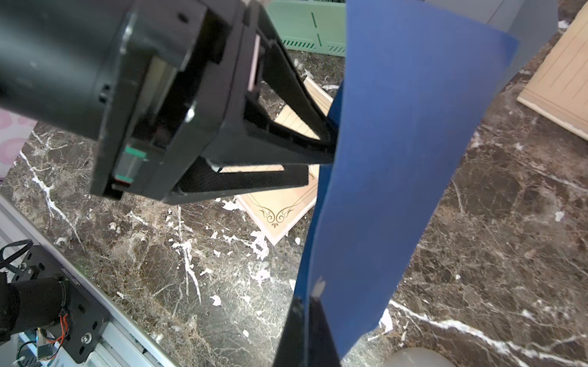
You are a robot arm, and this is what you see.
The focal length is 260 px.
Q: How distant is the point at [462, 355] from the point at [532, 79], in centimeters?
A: 30.1
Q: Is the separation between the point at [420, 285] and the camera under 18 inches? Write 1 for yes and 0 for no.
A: 1
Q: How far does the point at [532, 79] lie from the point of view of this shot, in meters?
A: 0.292
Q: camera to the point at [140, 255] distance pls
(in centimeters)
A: 41.0
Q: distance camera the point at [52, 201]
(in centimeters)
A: 48.0
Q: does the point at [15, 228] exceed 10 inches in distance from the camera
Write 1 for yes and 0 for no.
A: 1
